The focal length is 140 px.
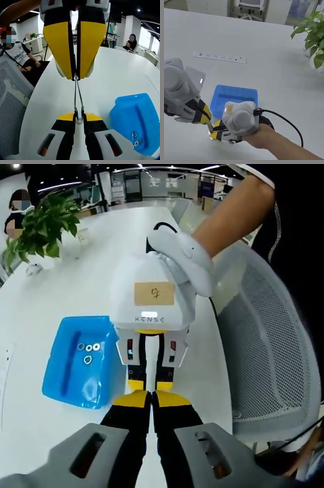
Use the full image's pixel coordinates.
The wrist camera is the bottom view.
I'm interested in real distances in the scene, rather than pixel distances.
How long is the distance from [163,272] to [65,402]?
0.738 feet

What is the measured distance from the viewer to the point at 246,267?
0.936 feet

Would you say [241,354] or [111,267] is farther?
[111,267]

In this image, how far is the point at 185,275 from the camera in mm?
97

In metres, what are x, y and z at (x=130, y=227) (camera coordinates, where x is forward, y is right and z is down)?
(0.684, -0.174, -0.582)

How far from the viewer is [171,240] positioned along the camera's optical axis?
8.4cm

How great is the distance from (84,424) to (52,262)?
64.4cm

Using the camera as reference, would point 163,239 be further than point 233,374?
No

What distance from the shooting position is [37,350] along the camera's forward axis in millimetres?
256

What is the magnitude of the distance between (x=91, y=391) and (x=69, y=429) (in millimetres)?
98

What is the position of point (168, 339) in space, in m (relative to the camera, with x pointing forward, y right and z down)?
(0.164, 0.007, 0.015)

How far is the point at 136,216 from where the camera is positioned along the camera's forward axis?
0.87 metres

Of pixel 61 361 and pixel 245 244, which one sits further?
pixel 245 244

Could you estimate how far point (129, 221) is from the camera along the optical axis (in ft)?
2.55

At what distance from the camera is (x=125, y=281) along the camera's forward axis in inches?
3.64

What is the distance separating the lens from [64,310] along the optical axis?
0.33 meters

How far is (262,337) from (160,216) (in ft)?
3.46
